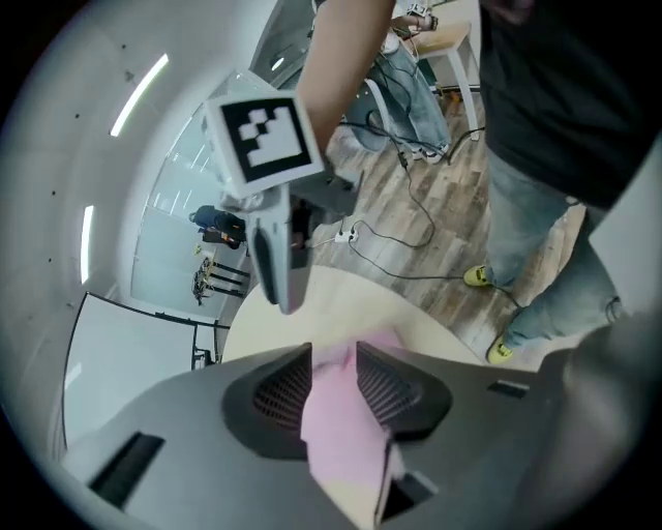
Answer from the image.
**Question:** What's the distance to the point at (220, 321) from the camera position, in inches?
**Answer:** 134.0 in

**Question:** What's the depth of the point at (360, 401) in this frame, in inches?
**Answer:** 6.2 in

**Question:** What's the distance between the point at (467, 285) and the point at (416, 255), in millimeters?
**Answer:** 340 mm

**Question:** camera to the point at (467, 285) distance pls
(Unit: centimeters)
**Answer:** 65.6 cm

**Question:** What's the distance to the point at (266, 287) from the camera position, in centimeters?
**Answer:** 18.3 cm

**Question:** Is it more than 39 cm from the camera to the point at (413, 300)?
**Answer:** yep

